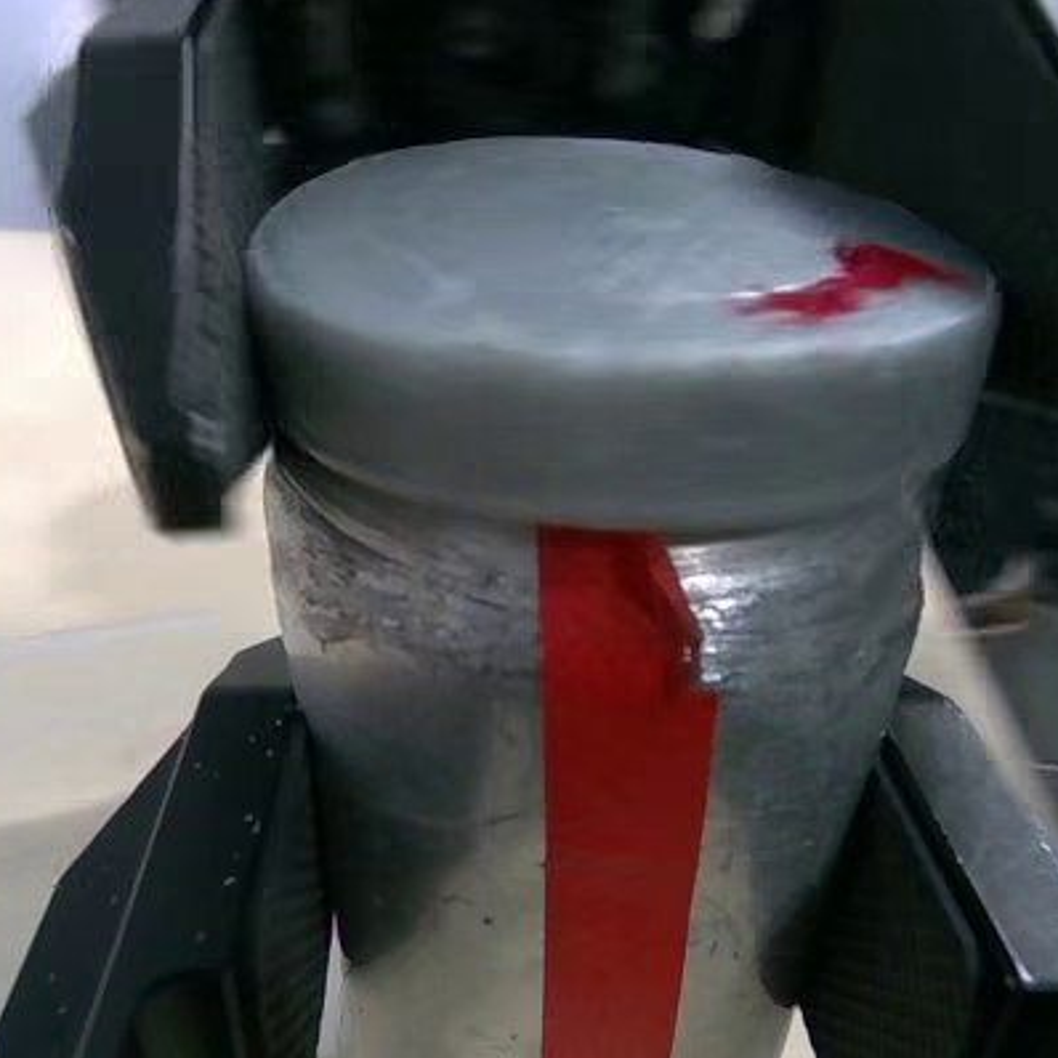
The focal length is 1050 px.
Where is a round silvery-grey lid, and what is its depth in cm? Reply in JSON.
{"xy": [543, 330], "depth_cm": 5.4}
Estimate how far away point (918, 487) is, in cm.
6.1
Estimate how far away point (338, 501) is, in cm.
6.0
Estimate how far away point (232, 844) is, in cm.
6.5
